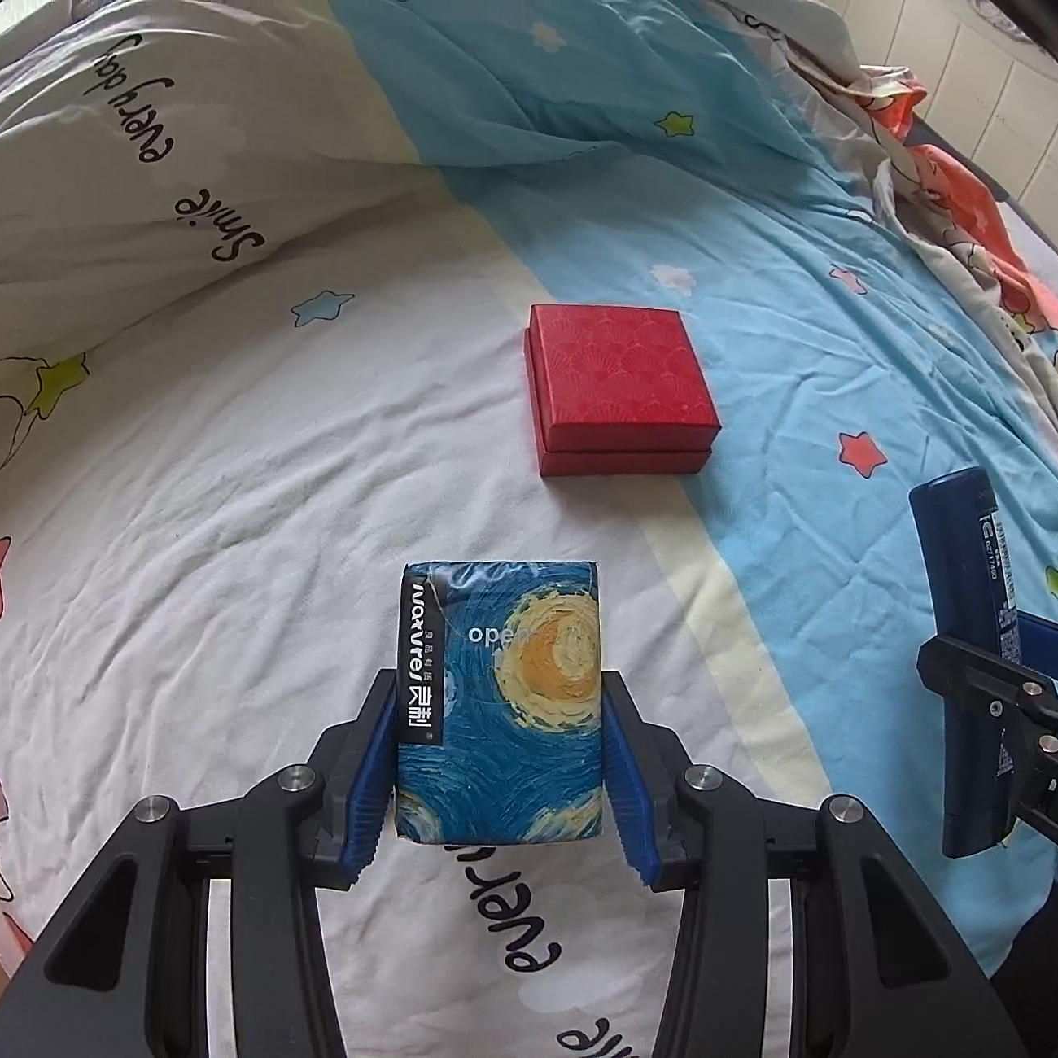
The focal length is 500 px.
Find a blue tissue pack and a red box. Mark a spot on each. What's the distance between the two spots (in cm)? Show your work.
Blue tissue pack: at (500, 666), depth ≈ 10.2 cm
Red box: at (618, 376), depth ≈ 17.9 cm
Gap across the image ≈ 10.2 cm
Depth gap = 17.9 − 10.2 = 7.7 cm
Distance = √(gap across the image² + depth gap²) = √(10.2² + 7.7²) = 12.8 cm
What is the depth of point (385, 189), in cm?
24.6
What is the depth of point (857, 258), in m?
0.262
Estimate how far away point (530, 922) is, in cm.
14.1
